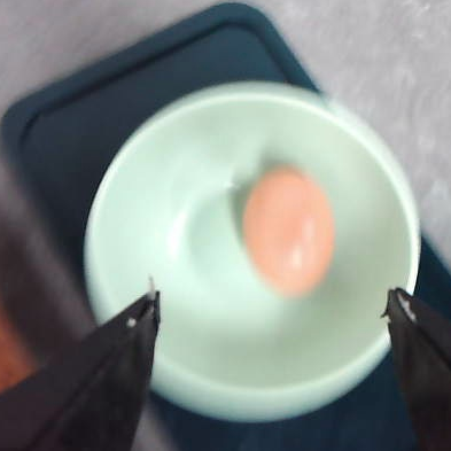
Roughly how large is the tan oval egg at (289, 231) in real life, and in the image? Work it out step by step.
True span ~ 6.2 cm
Edges: (289, 168), (289, 295)
Span in pixels = 295 - 168 = 127 px
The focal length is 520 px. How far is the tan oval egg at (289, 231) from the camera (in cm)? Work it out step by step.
Distance from the camera = focal length * true span / span in pixels = 520 * 6.2 / 127 = 25.4 cm
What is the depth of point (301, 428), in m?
0.25
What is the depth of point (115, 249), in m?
0.22
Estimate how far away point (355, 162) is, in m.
0.24
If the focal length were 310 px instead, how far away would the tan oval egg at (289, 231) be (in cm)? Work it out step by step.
Distance from the camera = focal length * true span / span in pixels = 310 * 6.2 / 127 = 15.1 cm
